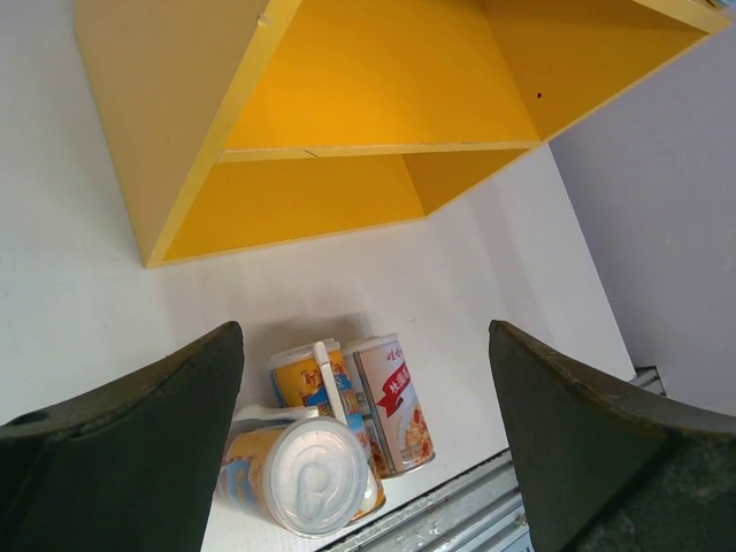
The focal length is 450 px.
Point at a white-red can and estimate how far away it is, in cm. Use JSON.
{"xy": [403, 447], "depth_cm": 39.2}
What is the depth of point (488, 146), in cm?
39.2
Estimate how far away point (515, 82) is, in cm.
44.2
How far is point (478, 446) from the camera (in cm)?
52.1
